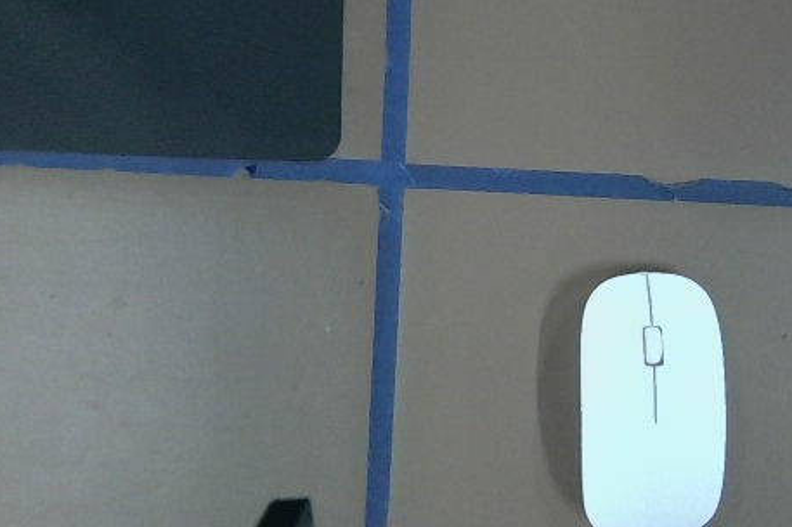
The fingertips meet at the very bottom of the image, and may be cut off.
how much distance between gripper fingers and the mouse seen at (650, 406)
[A] 17.5 cm
[B] 5.3 cm
[C] 31.8 cm
[D] 9.6 cm
A
